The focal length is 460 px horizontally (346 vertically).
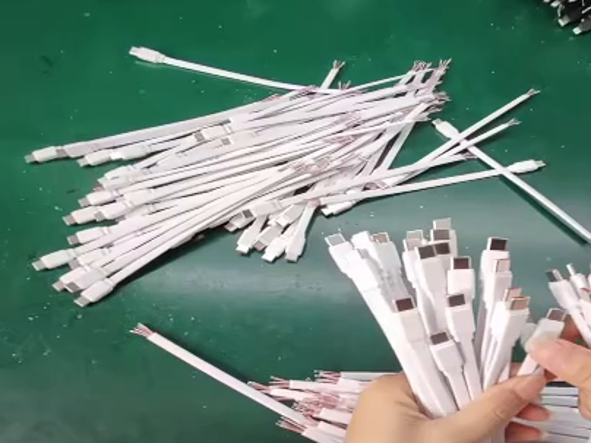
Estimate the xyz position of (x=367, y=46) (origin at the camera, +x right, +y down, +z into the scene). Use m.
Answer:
(0.070, -0.200, 0.483)

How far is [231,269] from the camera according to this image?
0.341m

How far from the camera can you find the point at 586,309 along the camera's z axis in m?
0.169

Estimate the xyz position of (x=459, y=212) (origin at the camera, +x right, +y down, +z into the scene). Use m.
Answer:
(0.123, -0.012, 0.352)

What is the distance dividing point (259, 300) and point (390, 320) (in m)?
0.154

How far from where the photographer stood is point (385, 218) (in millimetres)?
358

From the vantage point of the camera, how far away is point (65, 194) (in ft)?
1.310

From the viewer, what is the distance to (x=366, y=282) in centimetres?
19.3

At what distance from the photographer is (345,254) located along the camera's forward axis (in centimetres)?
20.5

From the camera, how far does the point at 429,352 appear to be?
173 millimetres

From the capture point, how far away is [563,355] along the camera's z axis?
0.539 feet

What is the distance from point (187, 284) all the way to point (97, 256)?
6.6 cm

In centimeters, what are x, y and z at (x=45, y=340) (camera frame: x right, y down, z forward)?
(-16.0, 10.3, 32.2)

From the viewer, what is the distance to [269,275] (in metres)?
0.333
